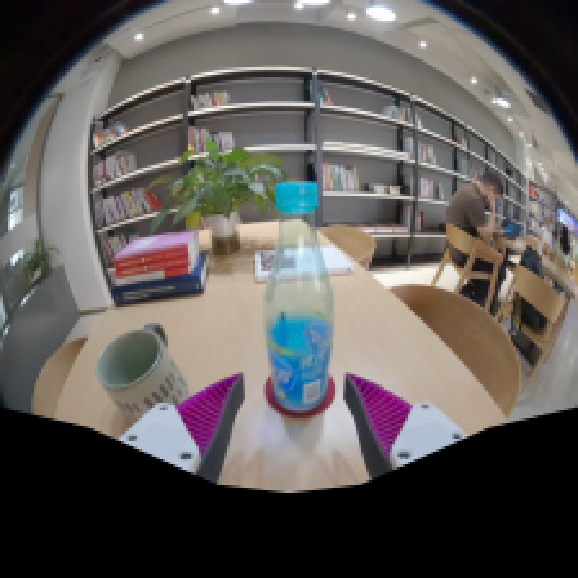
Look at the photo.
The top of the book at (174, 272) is 0.068 m above the table.
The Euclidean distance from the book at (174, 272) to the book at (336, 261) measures 0.401 m.
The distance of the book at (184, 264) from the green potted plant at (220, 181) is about 0.240 m.
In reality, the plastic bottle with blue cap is 0.051 m wide.
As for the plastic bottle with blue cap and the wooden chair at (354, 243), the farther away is the wooden chair.
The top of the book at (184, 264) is 0.087 m above the table.
